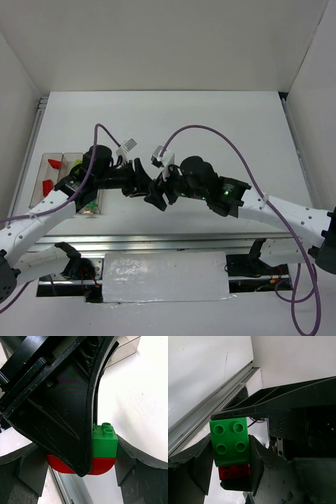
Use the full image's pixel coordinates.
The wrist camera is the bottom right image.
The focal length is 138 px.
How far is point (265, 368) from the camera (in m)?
0.71
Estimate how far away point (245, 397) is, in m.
0.61
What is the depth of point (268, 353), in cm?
66.2
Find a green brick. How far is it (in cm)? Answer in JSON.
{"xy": [229, 438], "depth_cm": 12.1}
